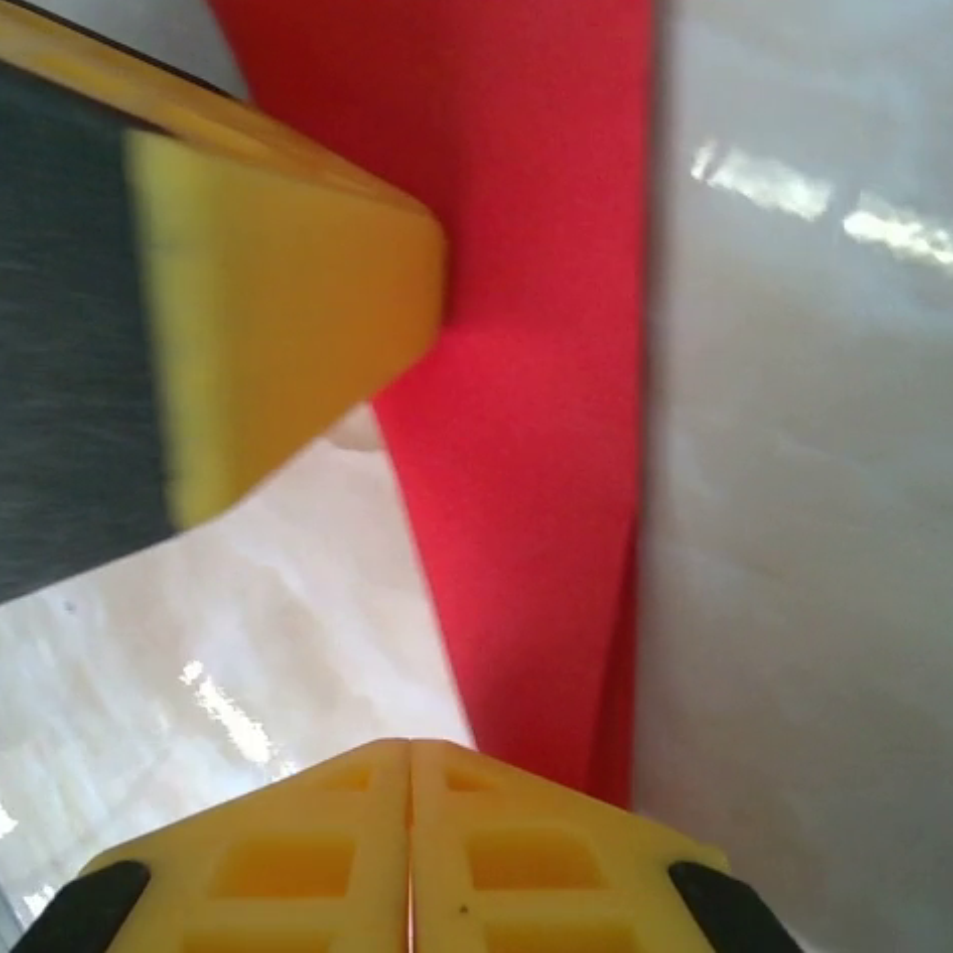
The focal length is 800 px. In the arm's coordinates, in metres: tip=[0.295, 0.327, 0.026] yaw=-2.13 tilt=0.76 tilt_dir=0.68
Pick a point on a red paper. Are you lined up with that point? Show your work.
Red paper: pixel (492, 97)
Where the gripper would land, going straight down: (489, 728)
Gap right in the image ≈ 0.000 m
Gap up in the image ≈ 0.077 m
Image right, in the arm's axes = (cos(yaw), sin(yaw)) = (cos(-2.13), sin(-2.13)) = (-0.531, -0.848)
Image up, in the arm's axes = (-sin(yaw), cos(yaw)) = (0.848, -0.531)
Move = gap right * image right + gap up * image up = 0.000 * (-0.531, -0.848) + 0.077 * (0.848, -0.531) = (0.065, -0.041) m
Goal = tip + move = (0.295, 0.327) + (0.065, -0.041) = (0.360, 0.286) m
Distance to move = sqrt(0.065^2 + (-0.041)^2) = 0.077 m
Lined up (within 0.02 m)? 0.077 >= 0.02, so no
